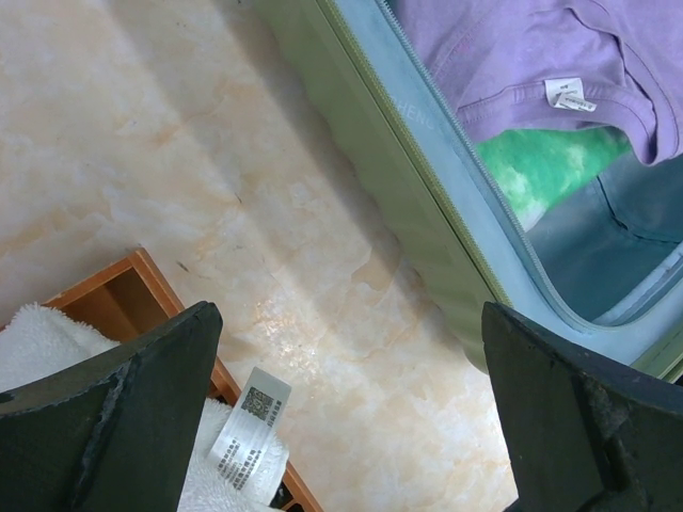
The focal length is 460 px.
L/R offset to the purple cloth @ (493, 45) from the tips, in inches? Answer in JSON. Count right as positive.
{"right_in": 3.4}

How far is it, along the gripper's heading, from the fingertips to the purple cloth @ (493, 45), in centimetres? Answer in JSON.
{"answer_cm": 19.5}

